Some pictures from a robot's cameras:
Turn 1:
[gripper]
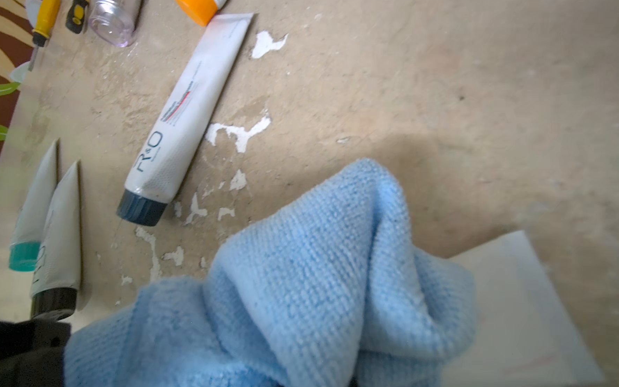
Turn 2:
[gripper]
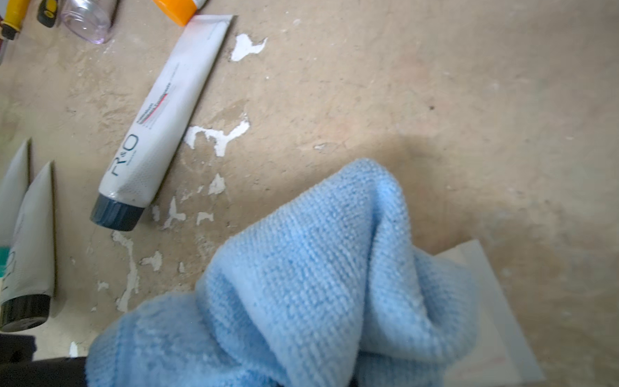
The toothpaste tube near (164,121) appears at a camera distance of 17 centimetres.
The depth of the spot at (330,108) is 14 centimetres.
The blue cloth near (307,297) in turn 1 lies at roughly 7 centimetres from the camera.
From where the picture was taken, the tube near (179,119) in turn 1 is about 18 centimetres away.
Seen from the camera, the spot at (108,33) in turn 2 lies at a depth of 27 centimetres.
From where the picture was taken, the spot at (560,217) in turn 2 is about 9 centimetres away.
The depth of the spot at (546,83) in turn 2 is 10 centimetres.
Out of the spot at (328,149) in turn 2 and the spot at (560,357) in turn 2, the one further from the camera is the spot at (328,149) in turn 2.
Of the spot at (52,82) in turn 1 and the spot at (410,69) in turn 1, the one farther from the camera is the spot at (52,82) in turn 1.
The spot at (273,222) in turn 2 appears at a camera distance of 8 centimetres.
